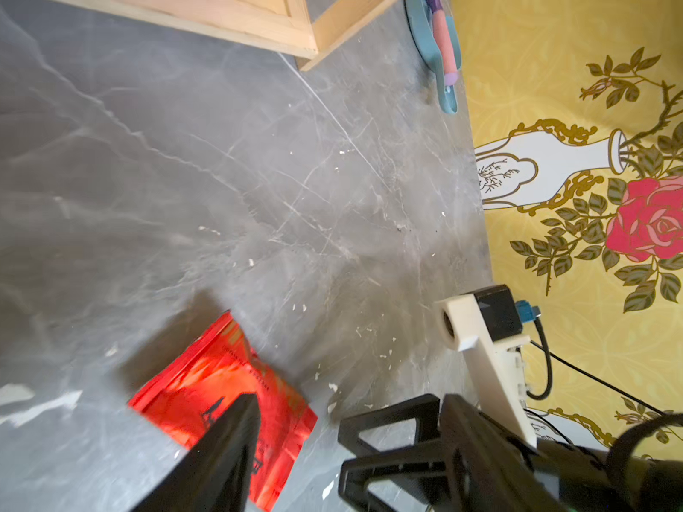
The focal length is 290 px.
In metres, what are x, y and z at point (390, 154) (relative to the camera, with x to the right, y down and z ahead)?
(0.054, -0.106, 0.314)

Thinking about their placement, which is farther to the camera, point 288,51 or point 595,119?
point 595,119

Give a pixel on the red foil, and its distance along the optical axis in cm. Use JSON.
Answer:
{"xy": [217, 385], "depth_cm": 15.2}

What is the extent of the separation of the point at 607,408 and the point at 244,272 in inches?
29.12

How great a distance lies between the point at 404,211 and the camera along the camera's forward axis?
12.95 inches

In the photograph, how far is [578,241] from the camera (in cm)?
51.9

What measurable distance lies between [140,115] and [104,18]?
4.3 centimetres

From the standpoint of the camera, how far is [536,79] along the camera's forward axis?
0.498 meters

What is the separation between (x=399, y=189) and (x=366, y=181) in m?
0.061

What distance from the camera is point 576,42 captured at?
17.90 inches

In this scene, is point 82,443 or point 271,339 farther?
point 271,339

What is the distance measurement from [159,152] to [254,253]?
0.073 meters

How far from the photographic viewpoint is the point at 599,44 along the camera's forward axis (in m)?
0.439

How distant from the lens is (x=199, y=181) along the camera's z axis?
16.4 centimetres

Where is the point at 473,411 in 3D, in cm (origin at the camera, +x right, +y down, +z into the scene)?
(3.8, 4.2, 8.3)

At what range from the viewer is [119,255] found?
13.6cm

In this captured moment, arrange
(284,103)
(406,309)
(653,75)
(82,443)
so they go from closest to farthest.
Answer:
(82,443)
(284,103)
(406,309)
(653,75)

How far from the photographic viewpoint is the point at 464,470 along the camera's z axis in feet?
0.243
